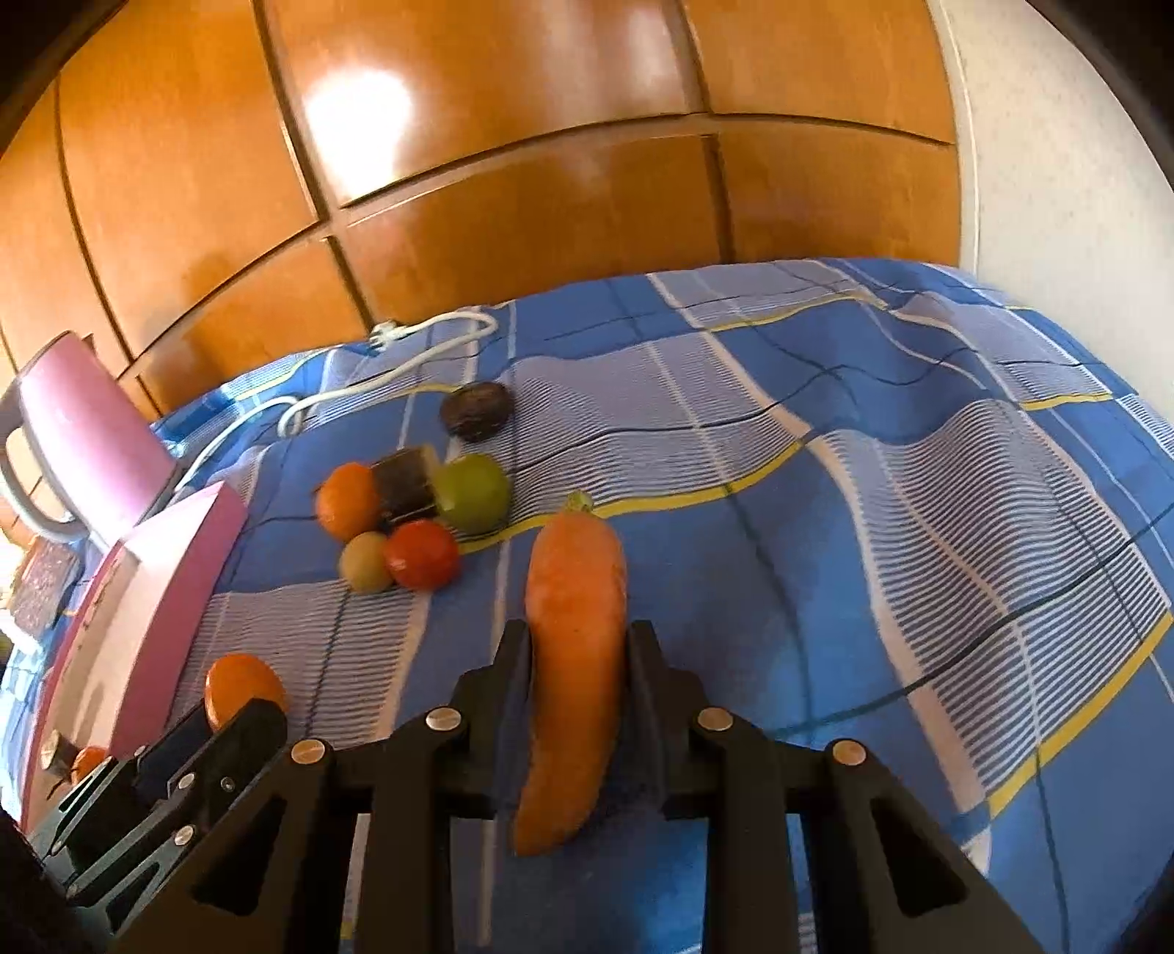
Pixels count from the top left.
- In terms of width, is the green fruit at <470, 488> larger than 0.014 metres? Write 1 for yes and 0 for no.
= 1
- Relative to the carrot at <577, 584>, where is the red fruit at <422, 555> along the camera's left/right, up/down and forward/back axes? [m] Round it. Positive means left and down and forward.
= (0.06, 0.00, 0.05)
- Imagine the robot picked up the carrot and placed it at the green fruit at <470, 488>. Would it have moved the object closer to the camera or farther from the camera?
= farther
